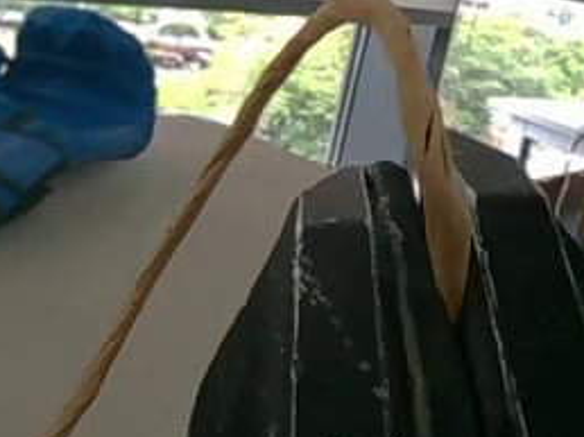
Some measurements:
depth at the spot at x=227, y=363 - 2.7in.
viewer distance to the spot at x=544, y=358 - 2.5in.
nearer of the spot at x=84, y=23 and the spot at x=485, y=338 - The spot at x=485, y=338.
